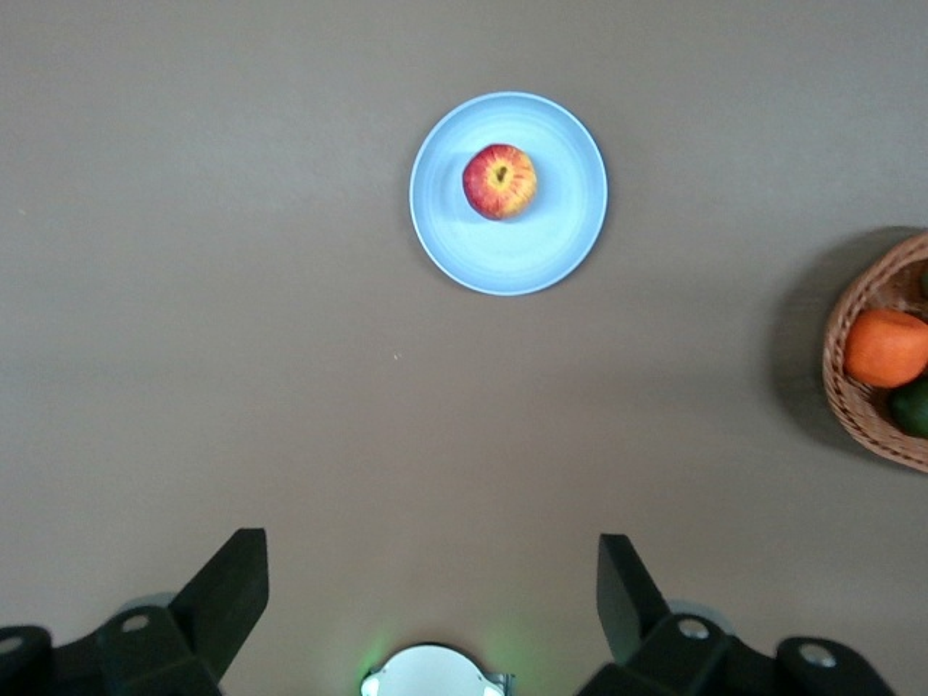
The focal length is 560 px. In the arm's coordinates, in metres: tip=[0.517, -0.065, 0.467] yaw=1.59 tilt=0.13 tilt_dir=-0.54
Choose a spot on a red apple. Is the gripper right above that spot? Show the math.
Red apple: pixel (499, 183)
Spot straight below the gripper: (489, 324)
Gap right in the picture ≈ 0.014 m
Gap up in the picture ≈ 0.145 m
Picture right, in the arm's axes = (cos(yaw), sin(yaw)) = (cos(1.59), sin(1.59)) = (-0.019, 1.000)
Picture up, in the arm's axes = (-sin(yaw), cos(yaw)) = (-1.000, -0.019)
Move = gap right · picture right + gap up · picture up = 0.014 · (-0.019, 1.000) + 0.145 · (-1.000, -0.019) = (-0.145, 0.011) m
Target = tip + move = (0.517, -0.065) + (-0.145, 0.011) = (0.372, -0.054) m
Length of the move = √((-0.145)² + 0.011²) = 0.145 m
Lined up (within 0.02 m)? 0.145 ≥ 0.02, so no
